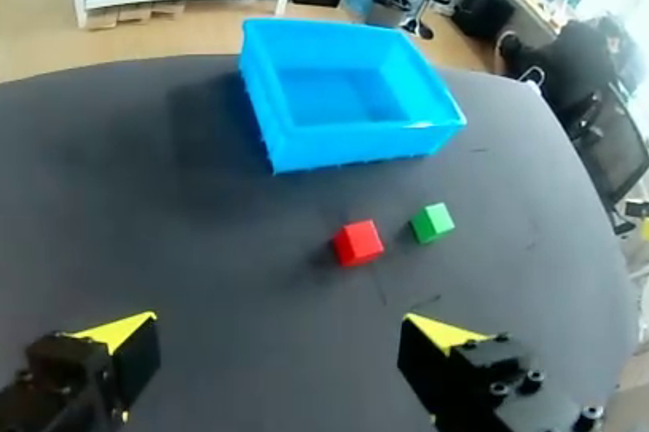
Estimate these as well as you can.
Quick check: is the red cube at (x=356, y=244) more than 5.6 cm wide? Answer yes or no. no
The green cube at (x=431, y=222) stays where it is. Does the blue box at (x=343, y=93) need to move up or down in the image to get there? down
Picture-wise, does getting the blue box at (x=343, y=93) to the red cube at (x=356, y=244) require moving it down or up? down
Tell me whether the blue box at (x=343, y=93) has to head closer to the camera or farther from the camera to reach the red cube at (x=356, y=244). closer
